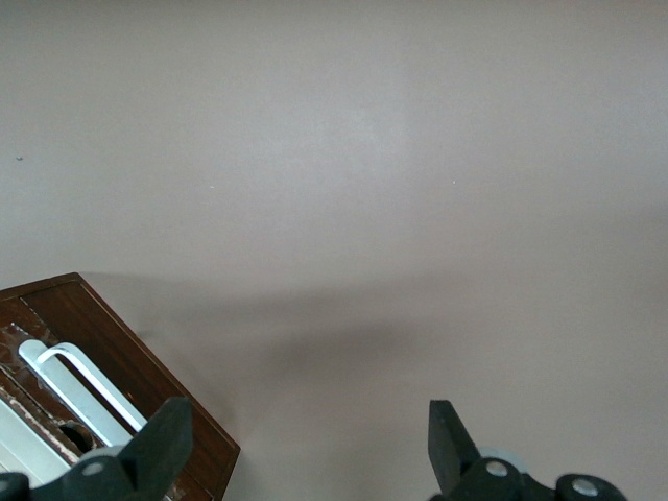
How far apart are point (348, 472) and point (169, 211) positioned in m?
0.473

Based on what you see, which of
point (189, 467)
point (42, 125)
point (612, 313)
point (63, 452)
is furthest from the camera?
point (612, 313)

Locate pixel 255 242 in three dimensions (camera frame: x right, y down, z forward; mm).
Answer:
(-114, -19, 565)

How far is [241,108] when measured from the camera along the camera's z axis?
535 millimetres

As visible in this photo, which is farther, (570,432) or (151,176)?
(570,432)

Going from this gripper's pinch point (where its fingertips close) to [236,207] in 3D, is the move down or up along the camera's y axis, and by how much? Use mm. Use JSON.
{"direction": "up", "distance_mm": 120}

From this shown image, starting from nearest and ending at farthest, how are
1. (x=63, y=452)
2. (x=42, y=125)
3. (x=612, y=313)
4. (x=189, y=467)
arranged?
(x=63, y=452) < (x=189, y=467) < (x=42, y=125) < (x=612, y=313)

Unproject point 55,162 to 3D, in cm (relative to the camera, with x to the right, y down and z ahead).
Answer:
(-38.0, -12.8, 54.4)

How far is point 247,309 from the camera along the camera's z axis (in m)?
0.581

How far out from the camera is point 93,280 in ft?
1.873

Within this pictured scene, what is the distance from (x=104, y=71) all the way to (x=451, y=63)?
45.3 cm

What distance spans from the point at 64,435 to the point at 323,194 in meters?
0.393

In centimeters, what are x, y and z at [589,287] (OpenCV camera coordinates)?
(36.4, 4.5, 58.1)

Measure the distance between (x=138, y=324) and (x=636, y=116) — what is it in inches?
29.48

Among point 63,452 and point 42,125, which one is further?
point 42,125

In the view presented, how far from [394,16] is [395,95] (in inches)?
3.85

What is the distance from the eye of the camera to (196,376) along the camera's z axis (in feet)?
1.960

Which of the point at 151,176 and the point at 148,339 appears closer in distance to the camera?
the point at 151,176

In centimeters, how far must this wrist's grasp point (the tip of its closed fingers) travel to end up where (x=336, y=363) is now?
44.5

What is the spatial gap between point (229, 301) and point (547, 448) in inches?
21.07

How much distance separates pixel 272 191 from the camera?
21.79 inches

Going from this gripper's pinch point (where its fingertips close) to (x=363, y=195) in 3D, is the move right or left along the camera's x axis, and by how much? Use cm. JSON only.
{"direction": "right", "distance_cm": 4.9}

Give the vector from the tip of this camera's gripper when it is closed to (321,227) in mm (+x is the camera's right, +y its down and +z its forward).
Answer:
(-9, -93, 399)

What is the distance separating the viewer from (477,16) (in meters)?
0.519

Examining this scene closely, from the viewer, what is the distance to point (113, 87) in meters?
0.529

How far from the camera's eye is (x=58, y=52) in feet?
1.709

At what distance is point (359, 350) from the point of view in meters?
0.593
